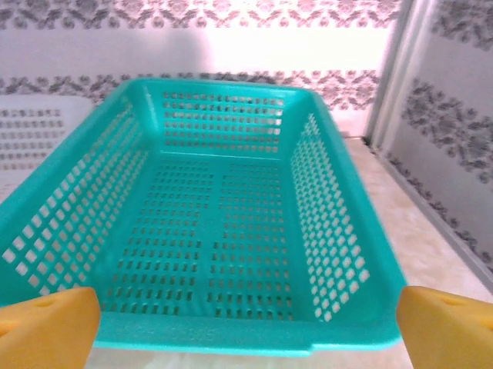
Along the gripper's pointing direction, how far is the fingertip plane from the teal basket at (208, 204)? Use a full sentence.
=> Looking down the gripper's axis, the fingertips are behind the teal basket at (208, 204) by 26.0 cm.
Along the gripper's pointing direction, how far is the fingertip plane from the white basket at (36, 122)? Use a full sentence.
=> Looking down the gripper's axis, the fingertips are behind the white basket at (36, 122) by 33.7 cm.
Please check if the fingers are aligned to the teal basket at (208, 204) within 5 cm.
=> No
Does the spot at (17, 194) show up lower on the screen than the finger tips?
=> No.
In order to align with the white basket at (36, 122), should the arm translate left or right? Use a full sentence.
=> With the gripper as reference, the white basket at (36, 122) sits to the left.
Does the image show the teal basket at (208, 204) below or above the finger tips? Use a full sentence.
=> The teal basket at (208, 204) appears above the finger tips in the image.
